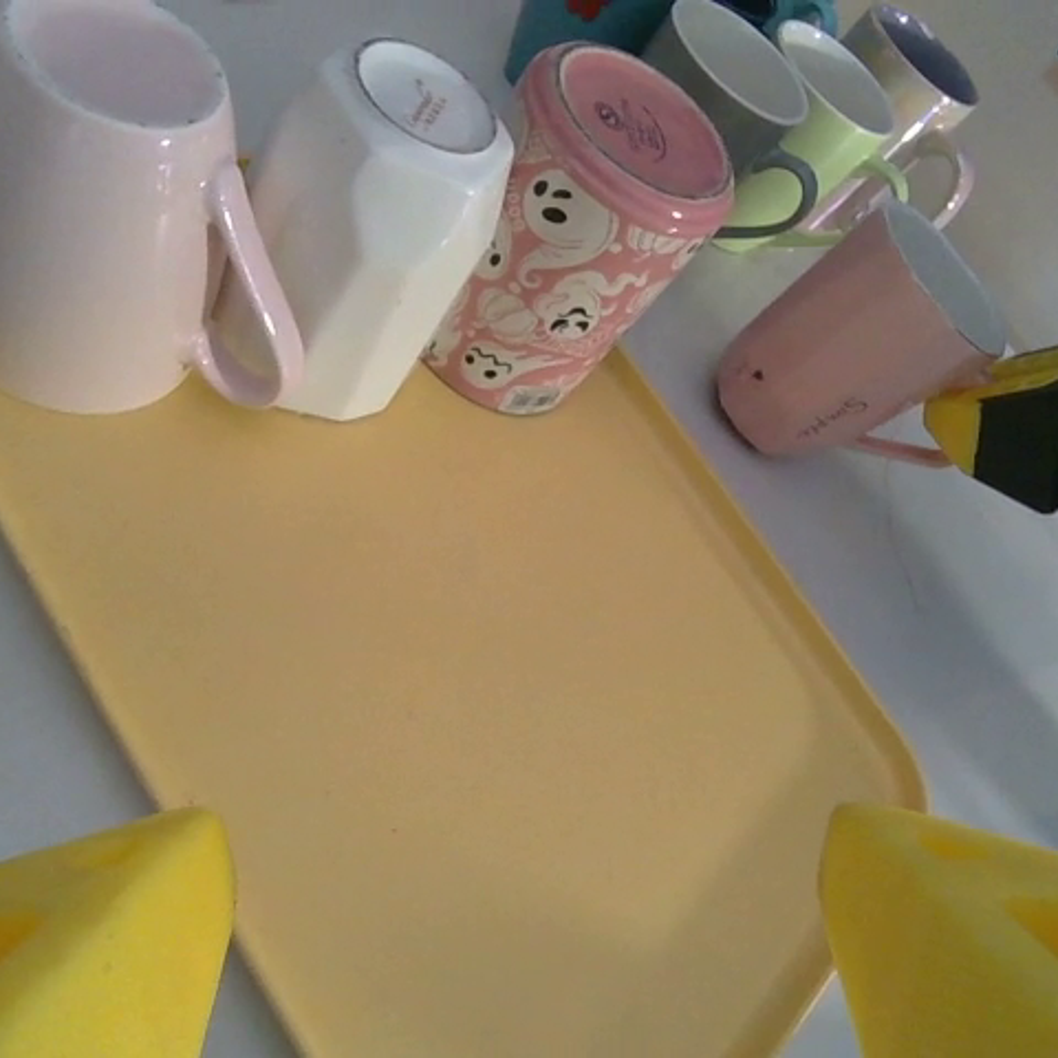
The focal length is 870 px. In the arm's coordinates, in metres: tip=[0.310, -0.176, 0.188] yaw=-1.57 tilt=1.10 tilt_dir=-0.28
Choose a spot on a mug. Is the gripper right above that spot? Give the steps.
Mug: pixel (854, 342)
Where the gripper would land: (211, 989)
Gap right in the picture ≈ 0.212 m
Gap up in the picture ≈ 0.251 m
Picture right, in the arm's axes = (cos(yaw), sin(yaw)) = (cos(-1.57), sin(-1.57)) = (0.001, -1.000)
Picture up, in the arm's axes = (-sin(yaw), cos(yaw)) = (1.000, 0.001)
Move = gap right × picture right + gap up × picture up = 0.212 × (0.001, -1.000) + 0.251 × (1.000, 0.001) = (0.251, -0.212) m
Goal = tip + move = (0.310, -0.176) + (0.251, -0.212) = (0.561, -0.388) m
Length of the move = √(0.251² + (-0.212)²) = 0.329 m
Lined up (within 0.02 m)? 0.329 ≥ 0.02, so no
